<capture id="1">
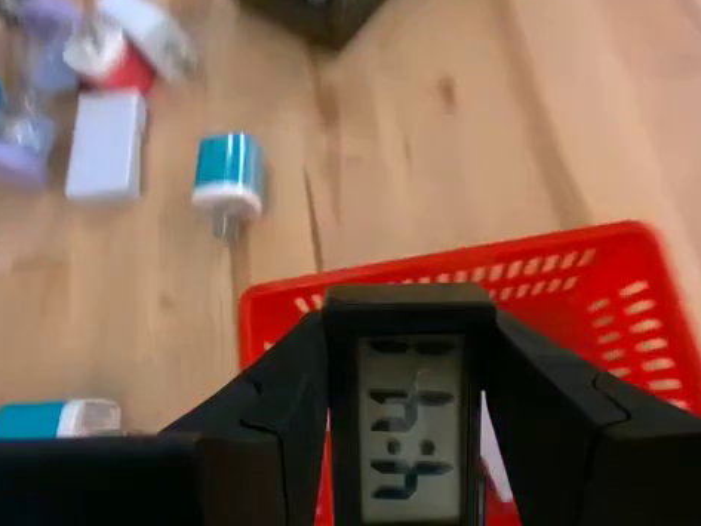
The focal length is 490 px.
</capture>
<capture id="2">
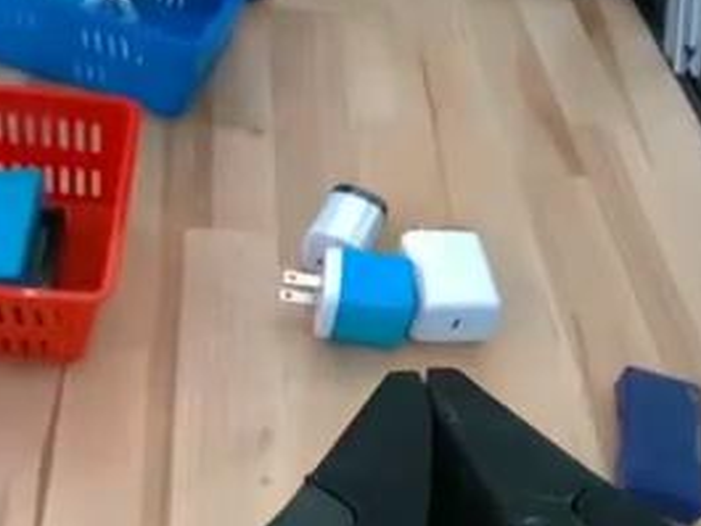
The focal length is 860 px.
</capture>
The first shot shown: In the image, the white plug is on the left.
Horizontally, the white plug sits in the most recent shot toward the right.
